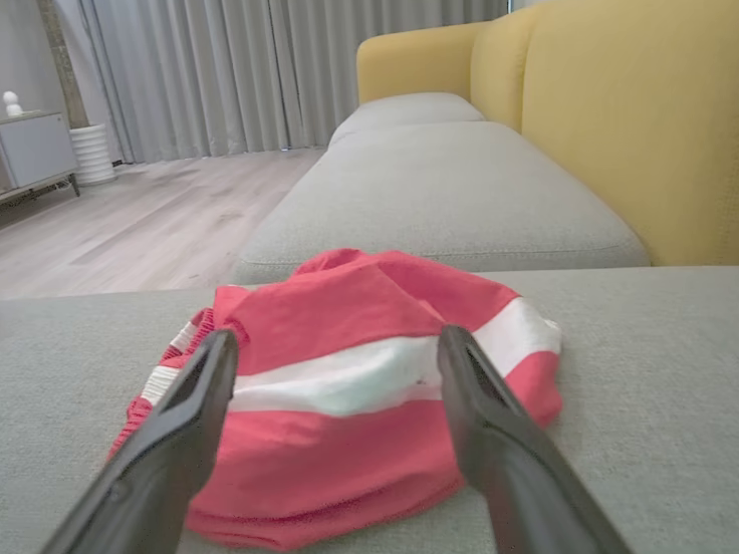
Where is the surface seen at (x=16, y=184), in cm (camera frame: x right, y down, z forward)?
(-181.0, -48.1, 241.1)

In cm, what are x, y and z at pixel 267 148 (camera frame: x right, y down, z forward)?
(-78.0, -98.0, 377.6)

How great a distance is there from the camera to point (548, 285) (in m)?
0.431

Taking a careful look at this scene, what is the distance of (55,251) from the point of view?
1.926 meters

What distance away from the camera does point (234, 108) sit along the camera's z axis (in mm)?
3687

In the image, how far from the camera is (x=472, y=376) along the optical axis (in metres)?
0.089

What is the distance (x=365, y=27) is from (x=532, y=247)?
3.279 m

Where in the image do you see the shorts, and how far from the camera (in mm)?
(339, 378), 204 mm

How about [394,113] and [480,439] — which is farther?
[394,113]

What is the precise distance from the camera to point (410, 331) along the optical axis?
8.69 inches

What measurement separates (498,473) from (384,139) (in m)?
1.289

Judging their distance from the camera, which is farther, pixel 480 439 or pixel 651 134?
pixel 651 134

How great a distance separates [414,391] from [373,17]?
3.674m

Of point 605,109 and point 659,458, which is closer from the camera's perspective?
point 659,458

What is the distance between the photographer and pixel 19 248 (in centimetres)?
199.9

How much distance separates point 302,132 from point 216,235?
6.664 ft

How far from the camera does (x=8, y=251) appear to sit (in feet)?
6.507

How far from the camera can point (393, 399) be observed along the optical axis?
0.700 ft
